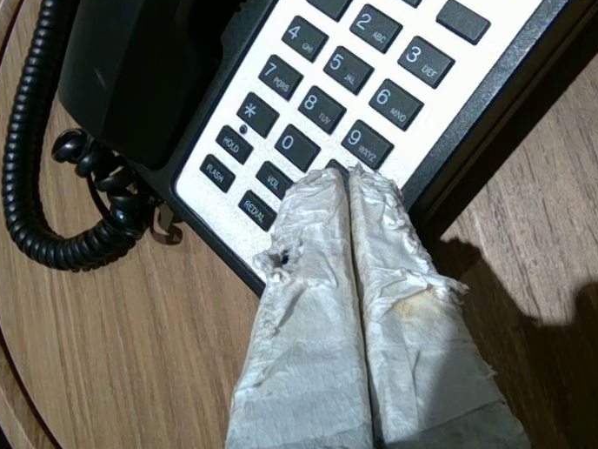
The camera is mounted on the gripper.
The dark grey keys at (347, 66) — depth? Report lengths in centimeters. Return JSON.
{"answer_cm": 17.7}
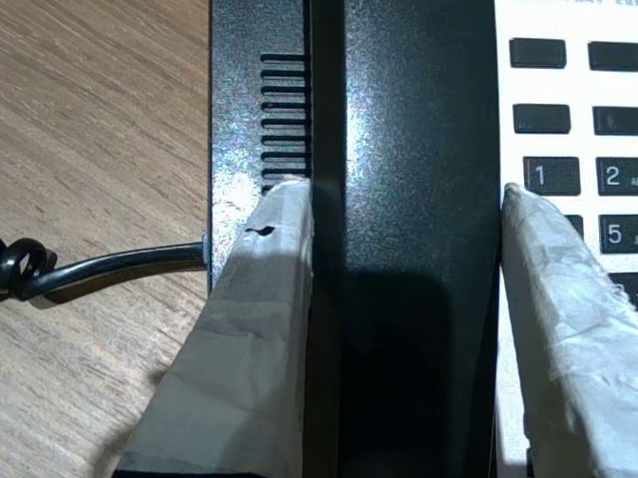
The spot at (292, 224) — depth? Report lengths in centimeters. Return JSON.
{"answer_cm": 8.8}
